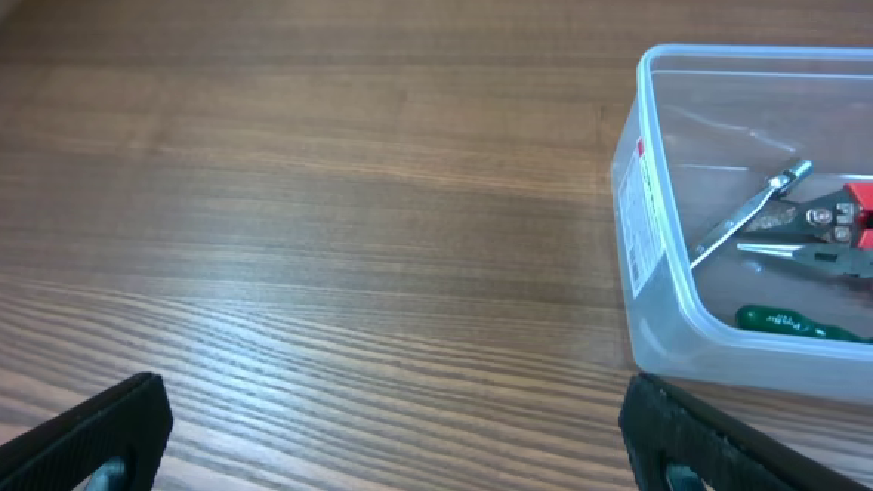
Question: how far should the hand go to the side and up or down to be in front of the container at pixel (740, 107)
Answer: To line the gripper up with the container, it should move 220 mm right and 6 mm up.

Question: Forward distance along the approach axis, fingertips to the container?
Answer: Ignoring sideways offset, the container is ahead of the fingertips along the gripper's pointing direction by 240 mm.

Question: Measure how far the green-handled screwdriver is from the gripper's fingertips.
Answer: Distance from the fingertips to the green-handled screwdriver: 292 mm.

